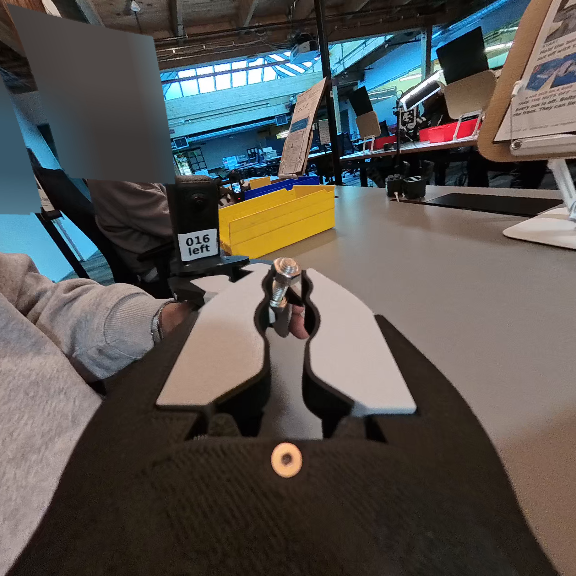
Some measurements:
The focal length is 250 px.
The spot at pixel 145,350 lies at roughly 29.4 cm from the camera.
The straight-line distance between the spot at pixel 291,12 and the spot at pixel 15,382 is 714.9 cm.
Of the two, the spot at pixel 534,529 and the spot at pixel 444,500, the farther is the spot at pixel 534,529.
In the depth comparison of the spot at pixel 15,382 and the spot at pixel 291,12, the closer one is the spot at pixel 15,382.
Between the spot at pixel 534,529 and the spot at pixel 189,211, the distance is 31.9 cm.
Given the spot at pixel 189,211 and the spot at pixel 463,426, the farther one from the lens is the spot at pixel 189,211.
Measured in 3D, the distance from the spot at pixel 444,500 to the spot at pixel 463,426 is 2.1 cm.
